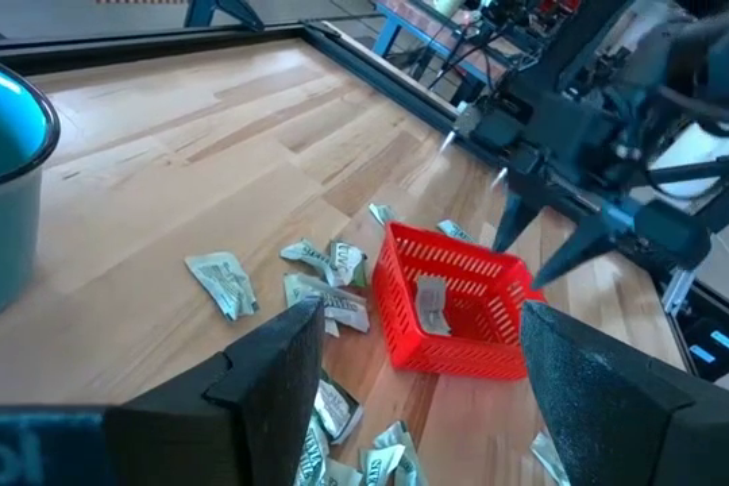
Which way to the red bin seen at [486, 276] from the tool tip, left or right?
Easy: right.
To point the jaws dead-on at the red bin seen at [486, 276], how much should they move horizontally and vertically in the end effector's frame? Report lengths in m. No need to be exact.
It's 0.08m right and 0.11m down.
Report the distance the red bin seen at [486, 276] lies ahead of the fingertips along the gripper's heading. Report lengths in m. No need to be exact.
0.27m forward.
